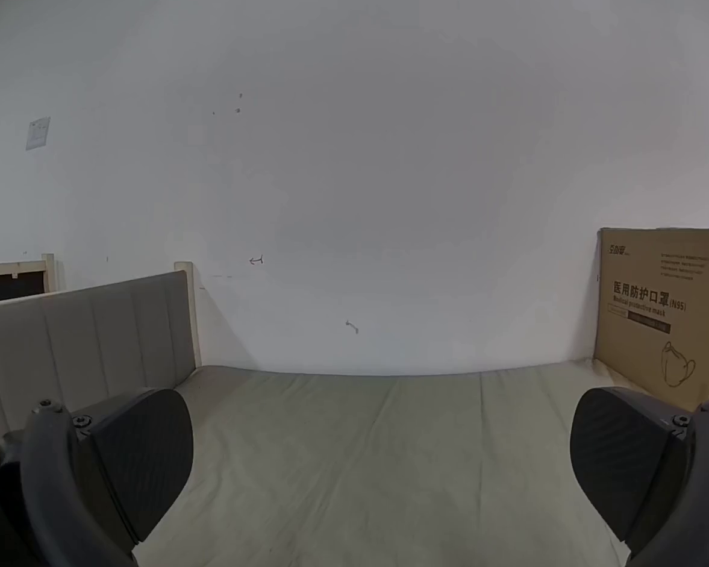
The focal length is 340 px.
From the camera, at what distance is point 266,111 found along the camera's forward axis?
1.091m

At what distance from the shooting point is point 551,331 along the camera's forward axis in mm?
1110

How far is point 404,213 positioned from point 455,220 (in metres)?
0.174

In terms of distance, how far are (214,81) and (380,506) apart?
1.420 meters

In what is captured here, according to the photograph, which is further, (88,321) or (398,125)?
(398,125)

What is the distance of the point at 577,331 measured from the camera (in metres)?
1.101

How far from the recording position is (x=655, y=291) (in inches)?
29.83

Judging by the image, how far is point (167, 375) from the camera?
99.0cm

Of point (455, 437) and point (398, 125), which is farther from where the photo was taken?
point (398, 125)

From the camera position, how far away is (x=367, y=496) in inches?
22.86

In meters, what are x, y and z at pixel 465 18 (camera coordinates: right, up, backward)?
(0.404, 0.970, -0.953)

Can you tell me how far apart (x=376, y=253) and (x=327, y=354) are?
0.396m

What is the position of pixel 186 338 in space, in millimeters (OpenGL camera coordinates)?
(-597, -212, -1134)

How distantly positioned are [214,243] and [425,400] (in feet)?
2.915

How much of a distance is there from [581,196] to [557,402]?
2.362ft

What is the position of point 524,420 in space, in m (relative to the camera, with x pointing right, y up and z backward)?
(0.429, -0.373, -0.782)

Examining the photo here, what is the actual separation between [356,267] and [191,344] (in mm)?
667

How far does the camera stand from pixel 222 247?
3.876 ft

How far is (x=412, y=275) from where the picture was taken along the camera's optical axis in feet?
3.699

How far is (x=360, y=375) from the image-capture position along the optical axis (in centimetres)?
119.9

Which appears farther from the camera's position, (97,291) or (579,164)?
(579,164)
